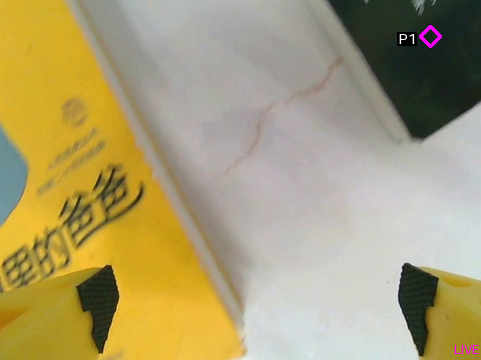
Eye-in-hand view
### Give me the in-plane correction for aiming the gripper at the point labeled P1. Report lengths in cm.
right: 6.4 cm, up: 6.4 cm

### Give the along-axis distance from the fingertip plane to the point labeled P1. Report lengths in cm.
5.8 cm

